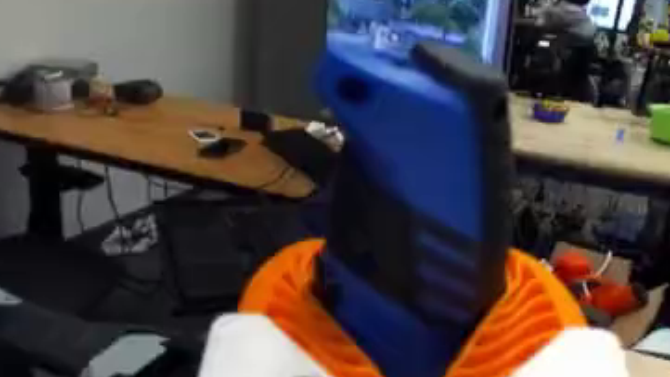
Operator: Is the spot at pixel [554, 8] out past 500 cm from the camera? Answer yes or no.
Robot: No
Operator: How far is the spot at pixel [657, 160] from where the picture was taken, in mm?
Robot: 2090 mm
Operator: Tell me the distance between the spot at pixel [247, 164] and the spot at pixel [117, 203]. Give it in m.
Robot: 1.26 m
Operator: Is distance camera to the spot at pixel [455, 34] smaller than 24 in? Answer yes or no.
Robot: No
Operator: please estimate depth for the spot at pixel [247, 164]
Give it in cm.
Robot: 160 cm
